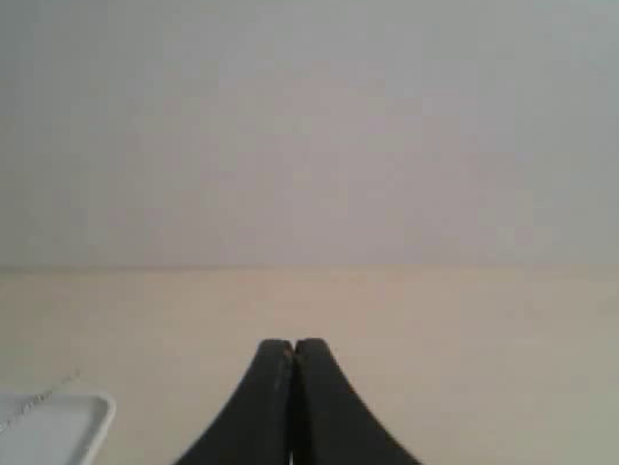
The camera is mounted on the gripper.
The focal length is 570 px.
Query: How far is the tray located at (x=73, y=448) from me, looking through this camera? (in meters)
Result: about 0.441 m
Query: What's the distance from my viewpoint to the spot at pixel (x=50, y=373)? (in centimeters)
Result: about 53.6 cm
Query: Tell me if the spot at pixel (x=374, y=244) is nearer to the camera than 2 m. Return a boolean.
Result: true
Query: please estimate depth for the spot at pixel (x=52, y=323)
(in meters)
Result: about 0.621 m
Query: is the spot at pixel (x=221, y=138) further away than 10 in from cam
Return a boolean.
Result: true
